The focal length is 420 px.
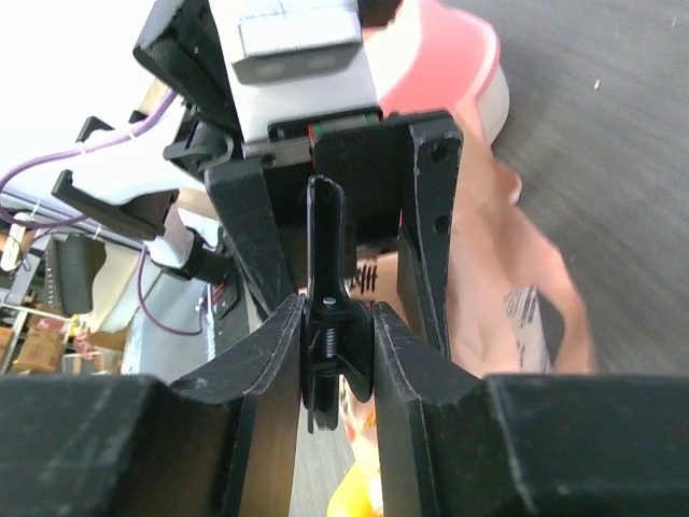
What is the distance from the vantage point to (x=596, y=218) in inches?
13.20

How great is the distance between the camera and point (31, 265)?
0.98m

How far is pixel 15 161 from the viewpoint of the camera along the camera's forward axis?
2.720ft

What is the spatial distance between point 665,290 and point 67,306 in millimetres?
1336

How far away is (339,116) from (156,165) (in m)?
0.24

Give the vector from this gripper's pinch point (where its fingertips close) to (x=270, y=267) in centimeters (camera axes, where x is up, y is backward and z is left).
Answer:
(1.4, -3.0, 2.9)

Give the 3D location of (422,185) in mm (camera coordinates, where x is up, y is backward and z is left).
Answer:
(30, -176, -32)

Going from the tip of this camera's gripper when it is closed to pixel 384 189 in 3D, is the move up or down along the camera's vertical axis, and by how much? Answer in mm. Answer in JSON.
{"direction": "up", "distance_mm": 50}

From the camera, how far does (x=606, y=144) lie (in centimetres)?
35.1

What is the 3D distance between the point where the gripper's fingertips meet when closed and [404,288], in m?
0.07

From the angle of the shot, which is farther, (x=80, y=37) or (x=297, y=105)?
(x=80, y=37)

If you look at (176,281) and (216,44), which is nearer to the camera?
(216,44)

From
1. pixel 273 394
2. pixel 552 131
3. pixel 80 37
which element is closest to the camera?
pixel 273 394

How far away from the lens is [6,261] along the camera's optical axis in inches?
36.93

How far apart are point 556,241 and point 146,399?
0.37 metres

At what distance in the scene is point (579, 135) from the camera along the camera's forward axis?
373 millimetres

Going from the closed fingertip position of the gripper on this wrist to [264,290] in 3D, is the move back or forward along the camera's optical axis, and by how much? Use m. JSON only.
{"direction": "forward", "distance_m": 0.032}

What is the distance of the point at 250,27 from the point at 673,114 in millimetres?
342

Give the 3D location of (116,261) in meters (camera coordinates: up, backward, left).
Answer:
(-0.008, -1.134, 0.621)

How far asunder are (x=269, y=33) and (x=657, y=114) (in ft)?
1.11

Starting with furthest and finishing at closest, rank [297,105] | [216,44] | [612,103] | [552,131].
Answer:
[552,131], [612,103], [216,44], [297,105]

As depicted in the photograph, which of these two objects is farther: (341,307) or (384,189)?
(384,189)

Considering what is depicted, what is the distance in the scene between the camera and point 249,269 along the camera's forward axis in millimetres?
178

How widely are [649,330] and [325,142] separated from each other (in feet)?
0.85

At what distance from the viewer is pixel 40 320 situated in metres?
4.61

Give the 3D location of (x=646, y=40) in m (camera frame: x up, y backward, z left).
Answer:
(0.186, -0.357, -0.257)

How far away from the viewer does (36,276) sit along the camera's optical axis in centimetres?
104.3
